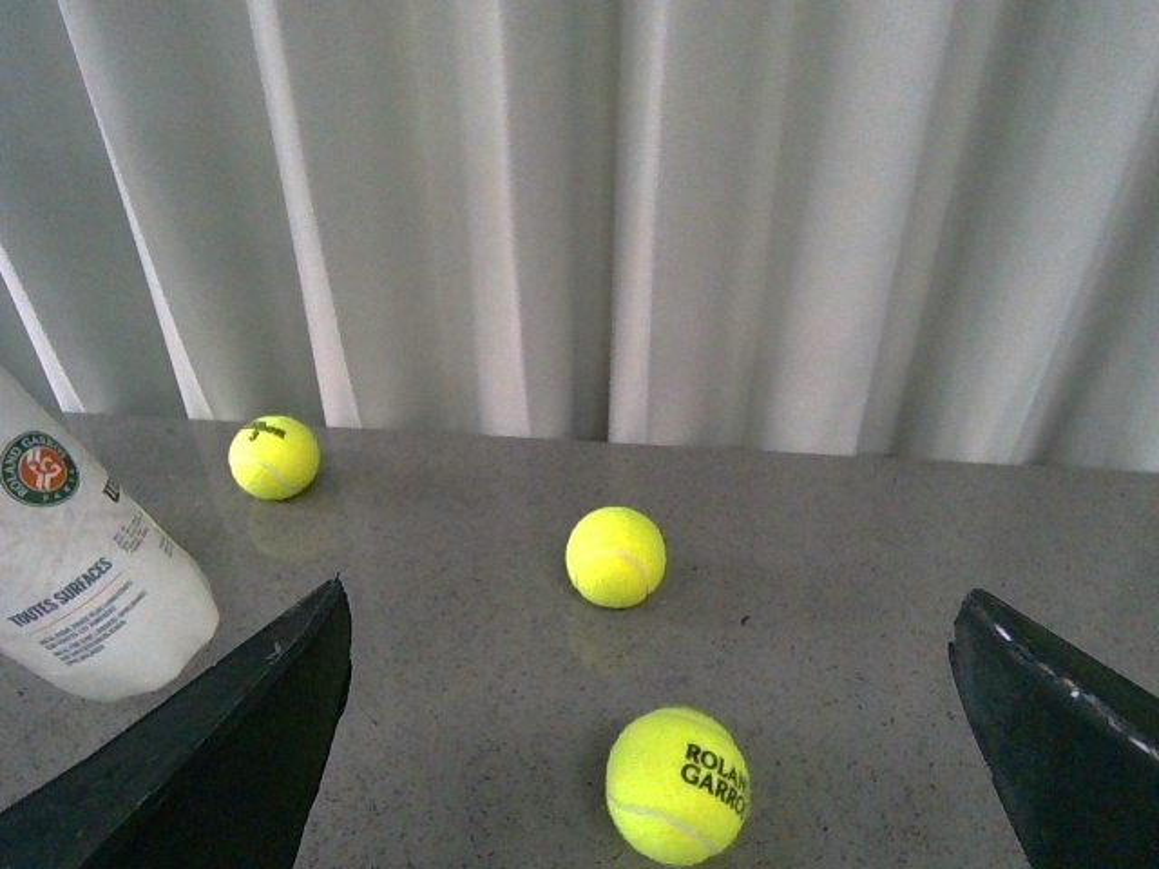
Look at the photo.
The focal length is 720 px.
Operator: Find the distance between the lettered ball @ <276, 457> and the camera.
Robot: 0.572 meters
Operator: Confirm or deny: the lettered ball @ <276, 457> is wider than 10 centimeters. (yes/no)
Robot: no
